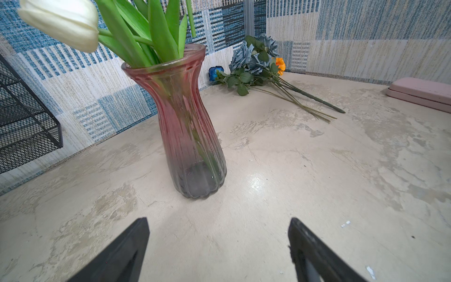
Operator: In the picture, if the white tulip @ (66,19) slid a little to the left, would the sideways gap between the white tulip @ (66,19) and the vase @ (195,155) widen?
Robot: Yes.
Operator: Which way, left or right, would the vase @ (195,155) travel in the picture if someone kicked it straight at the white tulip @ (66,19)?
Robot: Left.
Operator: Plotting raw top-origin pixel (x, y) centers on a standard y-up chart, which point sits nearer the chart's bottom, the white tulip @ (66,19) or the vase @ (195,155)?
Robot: The white tulip.
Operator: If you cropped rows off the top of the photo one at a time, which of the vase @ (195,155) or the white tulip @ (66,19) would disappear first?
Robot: The white tulip.
